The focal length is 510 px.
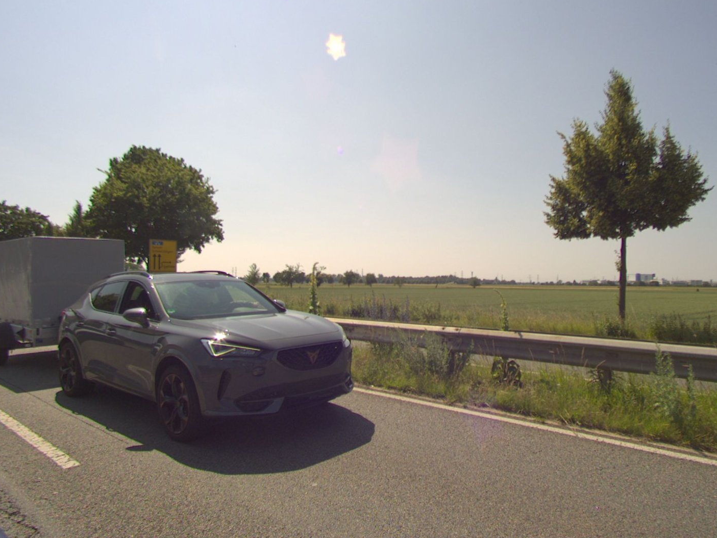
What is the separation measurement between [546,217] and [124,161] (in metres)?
36.4

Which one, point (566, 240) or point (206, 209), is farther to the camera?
point (206, 209)

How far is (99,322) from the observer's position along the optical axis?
574 centimetres

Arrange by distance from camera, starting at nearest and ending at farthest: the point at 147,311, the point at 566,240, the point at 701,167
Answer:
the point at 147,311 < the point at 701,167 < the point at 566,240

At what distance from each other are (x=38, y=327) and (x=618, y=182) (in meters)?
16.9

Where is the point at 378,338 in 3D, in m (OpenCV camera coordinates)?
(0.29, 0.97, 7.33)

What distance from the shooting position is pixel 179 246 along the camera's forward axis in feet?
147

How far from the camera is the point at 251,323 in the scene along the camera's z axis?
192 inches

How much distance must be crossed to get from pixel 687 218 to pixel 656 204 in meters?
1.99

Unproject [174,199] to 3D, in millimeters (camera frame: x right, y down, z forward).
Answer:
(-13674, -4999, 38517)

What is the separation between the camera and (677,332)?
15451 mm

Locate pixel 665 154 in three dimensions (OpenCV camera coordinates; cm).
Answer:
(1130, -407, 1827)

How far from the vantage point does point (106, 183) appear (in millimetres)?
43922

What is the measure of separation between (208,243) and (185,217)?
347 inches

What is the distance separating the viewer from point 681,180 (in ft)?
56.2

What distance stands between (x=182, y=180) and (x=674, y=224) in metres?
34.9

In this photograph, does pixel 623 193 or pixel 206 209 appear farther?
pixel 206 209

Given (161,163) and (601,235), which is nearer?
(601,235)

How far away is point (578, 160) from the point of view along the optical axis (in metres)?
18.2

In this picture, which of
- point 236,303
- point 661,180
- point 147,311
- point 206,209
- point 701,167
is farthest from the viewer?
point 206,209

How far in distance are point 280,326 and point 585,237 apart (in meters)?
17.8

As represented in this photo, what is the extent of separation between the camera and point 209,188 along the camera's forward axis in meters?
41.3

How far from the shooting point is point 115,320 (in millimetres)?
5573
